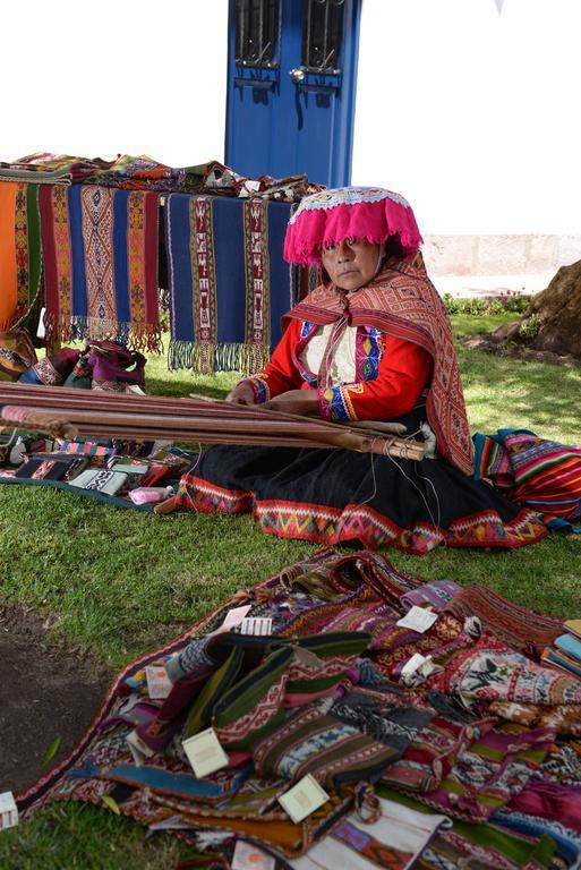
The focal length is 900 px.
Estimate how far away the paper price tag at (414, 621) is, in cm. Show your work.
Endpoints: (396, 623), (438, 615)
True size ~ 11.2 cm
Size in pixels = sqrt((438 - 396)**2 + (623 - 615)**2) = 43 px
Distance from the camera = focal length * true size / size in pixels = 900 * 11.2 / 43 = 234.4 cm
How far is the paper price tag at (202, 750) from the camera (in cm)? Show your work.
Endpoints: (196, 734), (215, 772)
True size ~ 8.4 cm
Size in pixels = sqrt((215 - 196)**2 + (772 - 734)**2) = 42 px
Distance from the camera = focal length * true size / size in pixels = 900 * 8.4 / 42 = 180.0 cm
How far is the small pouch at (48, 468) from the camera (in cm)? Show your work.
Endpoints: (15, 474), (81, 457)
True size ~ 28.5 cm
Size in pixels = sqrt((81 - 15)**2 + (474 - 457)**2) = 68 px
Distance from the camera = focal length * true size / size in pixels = 900 * 28.5 / 68 = 377.2 cm
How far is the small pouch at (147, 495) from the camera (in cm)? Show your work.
Endpoints: (128, 494), (172, 494)
True size ~ 17.2 cm
Size in pixels = 172 - 128 = 44 px
Distance from the camera = focal length * true size / size in pixels = 900 * 17.2 / 44 = 351.8 cm
